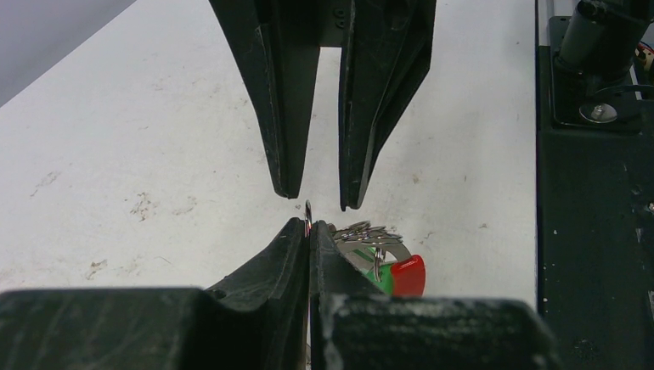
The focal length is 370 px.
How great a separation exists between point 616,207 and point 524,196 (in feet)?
0.213

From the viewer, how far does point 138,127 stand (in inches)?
17.51

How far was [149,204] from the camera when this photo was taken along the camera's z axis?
36.1 cm

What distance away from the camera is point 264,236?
0.318 metres

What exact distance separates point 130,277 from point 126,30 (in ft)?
1.670

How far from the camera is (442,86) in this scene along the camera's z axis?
0.411 metres

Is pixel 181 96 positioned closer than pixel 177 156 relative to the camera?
No

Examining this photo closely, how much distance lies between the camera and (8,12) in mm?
551

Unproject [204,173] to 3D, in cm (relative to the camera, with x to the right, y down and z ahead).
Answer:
(-12.7, -1.2, 37.8)

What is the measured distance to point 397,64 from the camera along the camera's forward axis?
0.144 m

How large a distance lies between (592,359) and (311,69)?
0.791 feet

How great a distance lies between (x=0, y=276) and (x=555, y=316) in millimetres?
461

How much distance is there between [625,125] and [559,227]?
0.135 metres

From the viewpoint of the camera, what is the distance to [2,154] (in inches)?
17.73

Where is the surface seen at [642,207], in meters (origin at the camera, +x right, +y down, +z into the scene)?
(0.243, 0.017, 0.283)

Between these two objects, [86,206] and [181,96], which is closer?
[86,206]

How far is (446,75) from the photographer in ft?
1.383

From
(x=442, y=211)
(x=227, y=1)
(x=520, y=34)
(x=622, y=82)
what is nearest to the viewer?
(x=227, y=1)

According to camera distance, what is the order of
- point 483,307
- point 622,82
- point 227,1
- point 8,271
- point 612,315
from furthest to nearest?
point 622,82
point 8,271
point 612,315
point 227,1
point 483,307

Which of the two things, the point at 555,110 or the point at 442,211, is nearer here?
the point at 442,211

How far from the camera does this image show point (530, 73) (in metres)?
0.404

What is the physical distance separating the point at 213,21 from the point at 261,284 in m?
0.624

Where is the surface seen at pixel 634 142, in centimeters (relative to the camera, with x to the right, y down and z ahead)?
(27.0, -3.7, 32.2)
